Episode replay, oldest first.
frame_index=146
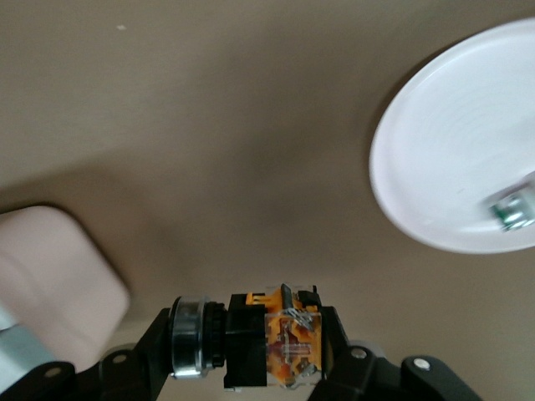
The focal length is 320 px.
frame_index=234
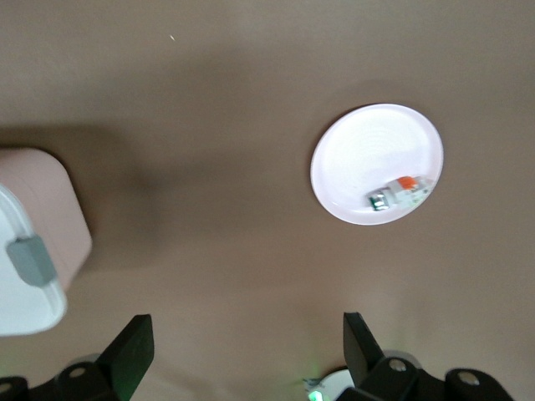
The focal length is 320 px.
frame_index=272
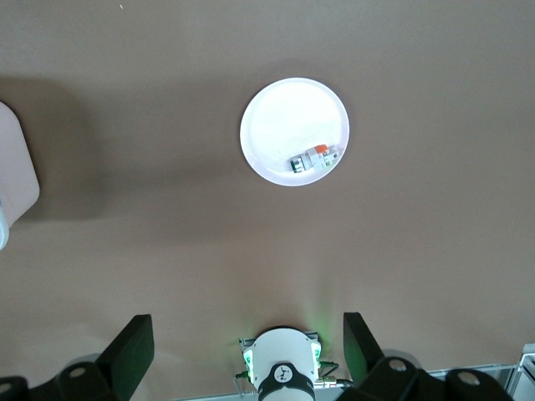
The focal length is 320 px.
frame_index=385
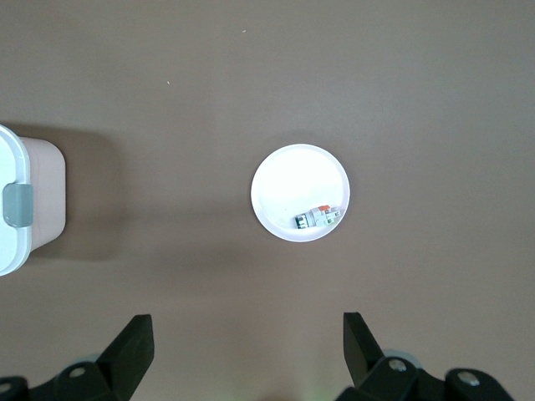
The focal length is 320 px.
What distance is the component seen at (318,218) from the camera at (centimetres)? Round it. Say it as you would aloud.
Sixty centimetres.
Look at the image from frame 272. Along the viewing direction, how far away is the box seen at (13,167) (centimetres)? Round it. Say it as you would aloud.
Forty-nine centimetres.
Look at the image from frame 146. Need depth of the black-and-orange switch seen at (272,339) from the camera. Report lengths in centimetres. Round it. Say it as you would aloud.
Fourteen centimetres.
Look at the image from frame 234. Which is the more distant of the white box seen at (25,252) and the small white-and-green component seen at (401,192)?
The small white-and-green component.
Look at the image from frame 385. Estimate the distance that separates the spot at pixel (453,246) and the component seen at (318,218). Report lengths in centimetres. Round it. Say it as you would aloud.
Twenty-eight centimetres.
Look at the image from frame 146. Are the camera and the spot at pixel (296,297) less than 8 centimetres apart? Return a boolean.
False
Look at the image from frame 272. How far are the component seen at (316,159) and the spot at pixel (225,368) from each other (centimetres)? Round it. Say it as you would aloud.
Fifty-nine centimetres.
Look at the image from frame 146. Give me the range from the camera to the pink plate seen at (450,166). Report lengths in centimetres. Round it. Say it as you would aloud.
Twenty-seven centimetres.
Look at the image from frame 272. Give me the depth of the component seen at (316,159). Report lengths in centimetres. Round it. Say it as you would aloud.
Fifty-five centimetres.
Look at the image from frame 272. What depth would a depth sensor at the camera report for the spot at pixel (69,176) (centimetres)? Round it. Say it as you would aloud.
Fifty-seven centimetres.
